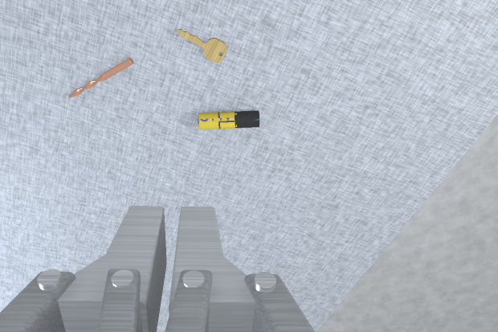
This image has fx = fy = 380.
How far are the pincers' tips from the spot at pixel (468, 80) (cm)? Right now, the spot at pixel (468, 80) is 41.0 centimeters from the gripper tips.
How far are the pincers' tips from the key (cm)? Right now, the key is 29.7 centimeters from the gripper tips.
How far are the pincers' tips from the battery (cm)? Right now, the battery is 29.8 centimeters from the gripper tips.
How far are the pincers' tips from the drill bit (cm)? Right now, the drill bit is 31.6 centimeters from the gripper tips.
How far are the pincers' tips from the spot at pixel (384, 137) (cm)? Right now, the spot at pixel (384, 137) is 38.1 centimeters from the gripper tips.
